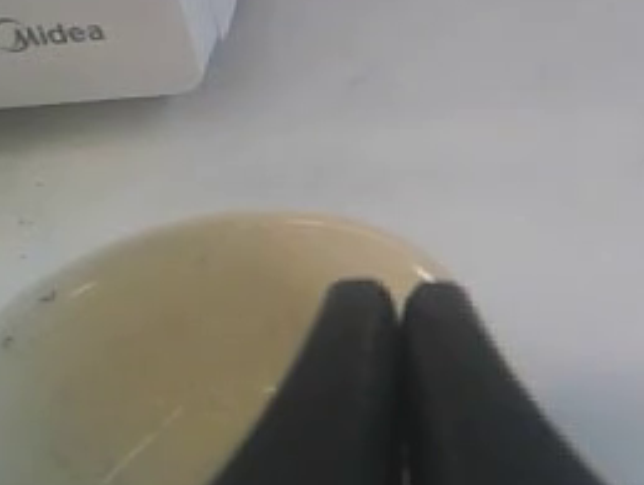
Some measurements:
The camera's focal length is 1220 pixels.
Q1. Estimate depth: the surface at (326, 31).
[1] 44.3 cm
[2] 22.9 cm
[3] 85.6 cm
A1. [1] 44.3 cm

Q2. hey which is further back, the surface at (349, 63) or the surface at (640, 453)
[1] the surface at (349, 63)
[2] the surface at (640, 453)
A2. [1] the surface at (349, 63)

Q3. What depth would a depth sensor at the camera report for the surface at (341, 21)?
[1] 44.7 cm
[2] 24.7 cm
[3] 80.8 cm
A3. [1] 44.7 cm

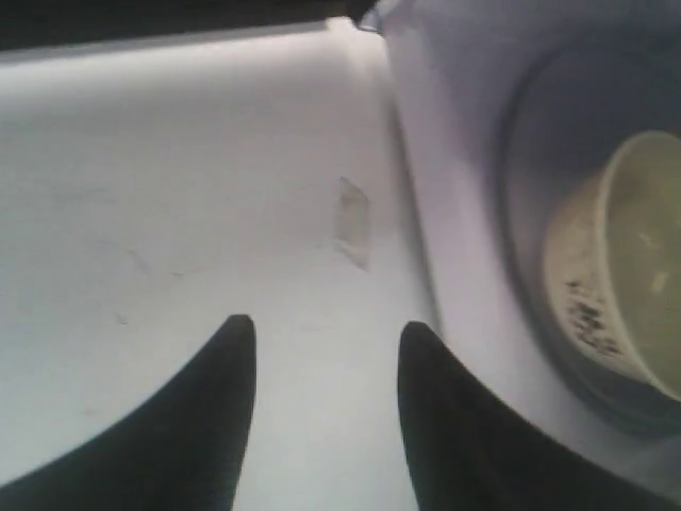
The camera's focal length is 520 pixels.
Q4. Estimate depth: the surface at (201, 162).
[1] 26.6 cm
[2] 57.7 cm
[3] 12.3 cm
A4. [1] 26.6 cm

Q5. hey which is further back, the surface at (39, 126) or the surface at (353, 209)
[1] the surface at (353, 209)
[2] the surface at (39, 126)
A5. [1] the surface at (353, 209)

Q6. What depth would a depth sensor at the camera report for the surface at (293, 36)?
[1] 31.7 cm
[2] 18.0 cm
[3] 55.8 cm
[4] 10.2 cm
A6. [1] 31.7 cm

